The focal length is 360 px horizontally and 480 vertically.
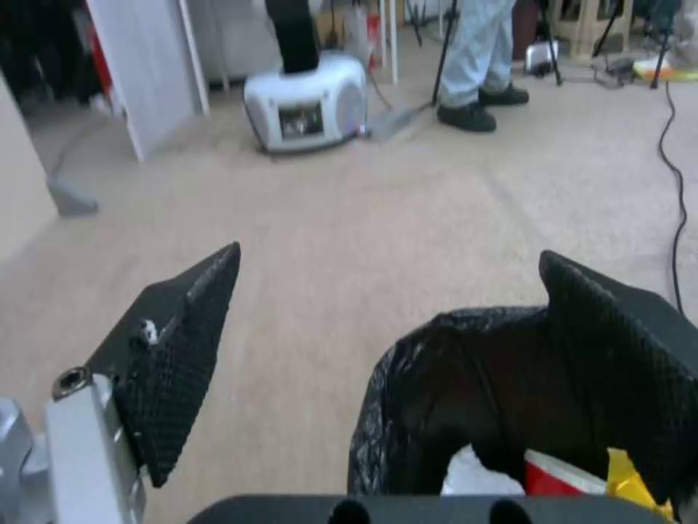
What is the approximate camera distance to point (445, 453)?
36.5 cm

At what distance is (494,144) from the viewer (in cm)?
127.9

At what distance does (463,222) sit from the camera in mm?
926

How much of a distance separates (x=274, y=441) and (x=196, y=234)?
2.185 ft

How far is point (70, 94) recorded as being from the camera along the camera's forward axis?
2974 mm

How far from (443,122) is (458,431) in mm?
1295

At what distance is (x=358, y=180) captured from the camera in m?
1.185

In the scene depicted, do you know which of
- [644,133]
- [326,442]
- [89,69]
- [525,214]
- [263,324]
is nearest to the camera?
[326,442]

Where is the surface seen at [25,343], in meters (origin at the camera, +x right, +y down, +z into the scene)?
(-0.715, 0.131, 0.775)

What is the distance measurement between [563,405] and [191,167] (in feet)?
4.822

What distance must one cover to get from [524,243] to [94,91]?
120.77 inches

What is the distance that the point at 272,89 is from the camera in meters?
1.342

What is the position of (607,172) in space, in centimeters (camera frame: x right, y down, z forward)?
(76.1, -20.1, 102.6)

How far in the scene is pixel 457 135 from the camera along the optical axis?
1.379 meters

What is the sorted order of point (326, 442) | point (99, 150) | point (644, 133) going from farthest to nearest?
1. point (99, 150)
2. point (644, 133)
3. point (326, 442)

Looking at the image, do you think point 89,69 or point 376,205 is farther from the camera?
point 89,69

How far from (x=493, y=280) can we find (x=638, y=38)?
2.156m

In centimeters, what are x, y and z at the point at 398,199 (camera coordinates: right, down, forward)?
(15.0, -14.6, 106.0)

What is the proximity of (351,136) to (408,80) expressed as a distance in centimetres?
80.2

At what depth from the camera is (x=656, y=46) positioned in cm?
168.1

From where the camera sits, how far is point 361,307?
2.421ft

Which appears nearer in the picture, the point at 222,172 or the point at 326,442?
the point at 326,442

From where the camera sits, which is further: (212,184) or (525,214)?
(212,184)
